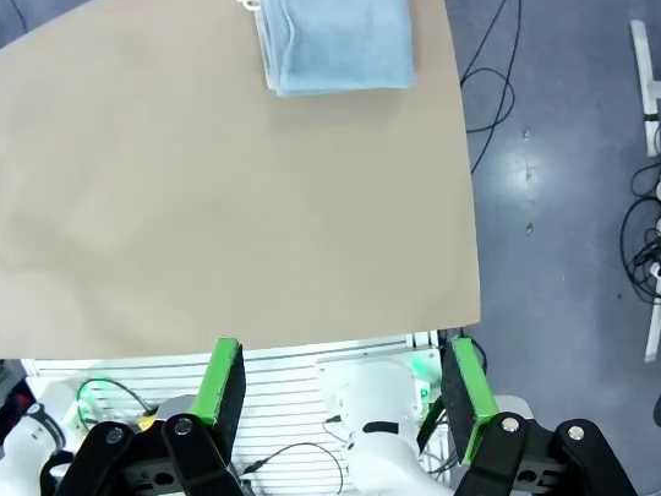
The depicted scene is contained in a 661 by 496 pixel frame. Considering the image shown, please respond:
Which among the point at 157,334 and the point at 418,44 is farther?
the point at 157,334

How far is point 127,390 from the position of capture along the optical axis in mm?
942

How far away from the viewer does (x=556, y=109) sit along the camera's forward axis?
133.1 cm

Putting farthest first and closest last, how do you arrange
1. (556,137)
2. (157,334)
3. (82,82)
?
(556,137)
(157,334)
(82,82)

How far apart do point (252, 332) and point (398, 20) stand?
0.50 meters

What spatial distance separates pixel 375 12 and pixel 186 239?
0.42 metres

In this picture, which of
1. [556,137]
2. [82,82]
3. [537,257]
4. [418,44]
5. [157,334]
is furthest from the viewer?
[537,257]

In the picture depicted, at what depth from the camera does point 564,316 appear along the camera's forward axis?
157.3 cm

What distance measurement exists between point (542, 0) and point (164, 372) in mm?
1579

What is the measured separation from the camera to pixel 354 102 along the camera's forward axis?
556 millimetres

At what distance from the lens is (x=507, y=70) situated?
4.299 feet

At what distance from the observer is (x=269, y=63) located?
1.729ft

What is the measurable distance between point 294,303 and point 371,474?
0.930ft

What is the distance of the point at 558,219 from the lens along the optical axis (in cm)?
145.5

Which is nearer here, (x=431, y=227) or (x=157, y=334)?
(x=431, y=227)

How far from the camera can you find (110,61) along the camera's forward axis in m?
0.56

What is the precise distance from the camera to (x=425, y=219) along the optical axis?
0.60 m

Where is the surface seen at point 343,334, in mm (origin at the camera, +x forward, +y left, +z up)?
(672, -20, -133)

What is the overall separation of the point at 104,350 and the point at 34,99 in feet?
1.53

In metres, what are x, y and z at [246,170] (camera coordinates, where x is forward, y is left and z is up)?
(0.601, 0.116, 0.107)

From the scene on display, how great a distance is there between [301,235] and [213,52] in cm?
28.6

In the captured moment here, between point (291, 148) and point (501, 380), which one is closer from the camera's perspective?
point (291, 148)

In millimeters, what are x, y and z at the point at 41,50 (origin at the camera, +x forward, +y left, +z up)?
(565, 475, 321)
